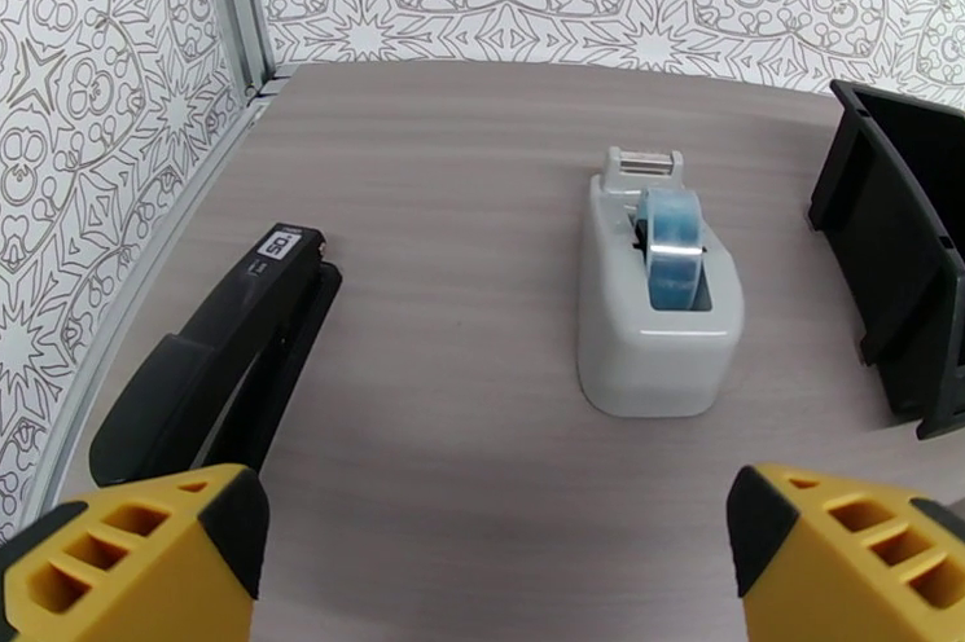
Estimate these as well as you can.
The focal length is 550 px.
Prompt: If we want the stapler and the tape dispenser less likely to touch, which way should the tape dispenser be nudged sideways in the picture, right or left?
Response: Right

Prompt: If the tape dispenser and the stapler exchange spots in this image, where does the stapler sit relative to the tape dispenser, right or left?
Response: Right

